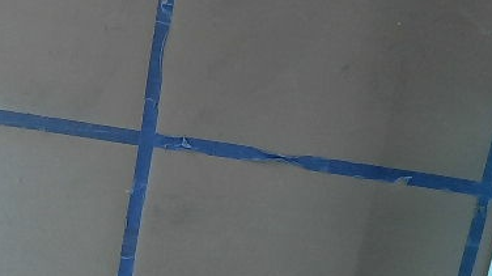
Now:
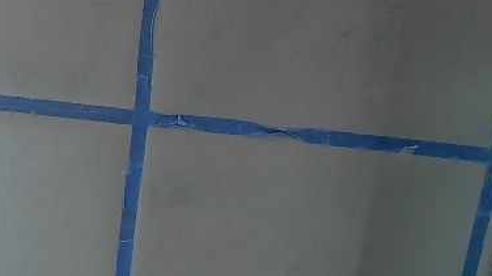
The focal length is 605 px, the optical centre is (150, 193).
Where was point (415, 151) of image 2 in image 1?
[409, 181]
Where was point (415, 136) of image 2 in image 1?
[409, 167]
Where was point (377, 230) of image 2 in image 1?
[370, 257]
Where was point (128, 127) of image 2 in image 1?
[135, 147]
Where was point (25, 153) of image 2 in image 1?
[33, 169]
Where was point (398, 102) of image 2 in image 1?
[394, 134]
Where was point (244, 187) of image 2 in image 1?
[243, 210]
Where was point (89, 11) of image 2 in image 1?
[102, 34]
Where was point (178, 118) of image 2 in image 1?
[183, 140]
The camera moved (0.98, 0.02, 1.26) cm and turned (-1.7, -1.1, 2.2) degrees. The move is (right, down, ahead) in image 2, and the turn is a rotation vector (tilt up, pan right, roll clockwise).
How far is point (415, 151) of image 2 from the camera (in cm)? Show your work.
In image 1: (409, 181)
Lens distortion: small
Corrected for the turn = (409, 181) rotated by (1.7, 1.1, -2.2) degrees = (422, 153)
Disparity in x = 422 - 415 = 7 px, too small to triangulate
Depth ~ 40.2 cm
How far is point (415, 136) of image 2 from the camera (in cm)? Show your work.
In image 1: (409, 167)
Lens distortion: small
Corrected for the turn = (409, 167) rotated by (1.7, 1.1, -2.2) degrees = (422, 138)
Disparity in x = 422 - 415 = 7 px, too small to triangulate
Depth ~ 40.0 cm
